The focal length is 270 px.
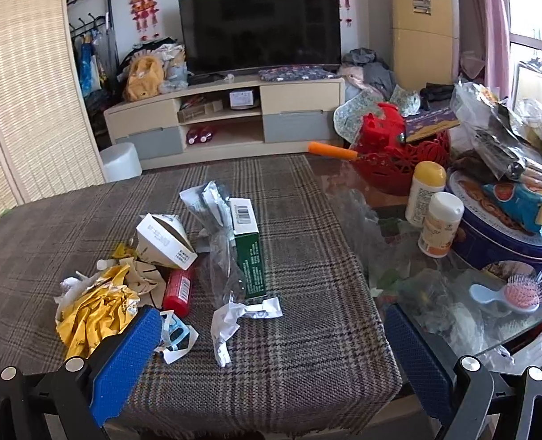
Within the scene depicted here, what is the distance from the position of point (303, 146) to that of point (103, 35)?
68.73 inches

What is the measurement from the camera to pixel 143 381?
22.4 centimetres

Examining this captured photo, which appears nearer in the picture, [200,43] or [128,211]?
[128,211]

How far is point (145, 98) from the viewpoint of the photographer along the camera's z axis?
140.5 centimetres

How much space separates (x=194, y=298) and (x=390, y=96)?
1.752 meters

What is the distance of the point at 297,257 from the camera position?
14.29 inches

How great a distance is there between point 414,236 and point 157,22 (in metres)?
2.159

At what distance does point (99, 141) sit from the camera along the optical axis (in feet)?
5.562

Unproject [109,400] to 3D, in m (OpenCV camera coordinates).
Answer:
(-0.052, 0.057, 0.062)

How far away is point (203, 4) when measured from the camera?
53.75 inches

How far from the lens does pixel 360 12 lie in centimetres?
153.0

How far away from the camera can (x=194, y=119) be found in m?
1.538

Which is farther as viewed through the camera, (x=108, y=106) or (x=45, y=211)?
(x=108, y=106)

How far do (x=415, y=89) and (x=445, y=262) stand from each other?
1.620 meters

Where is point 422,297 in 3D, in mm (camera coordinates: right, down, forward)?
(199, 100, 310)

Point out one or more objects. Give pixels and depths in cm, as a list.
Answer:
- twisted white scrap (225, 321): 23.8 cm

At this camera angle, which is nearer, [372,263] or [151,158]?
[372,263]

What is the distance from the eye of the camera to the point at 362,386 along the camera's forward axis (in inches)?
8.30
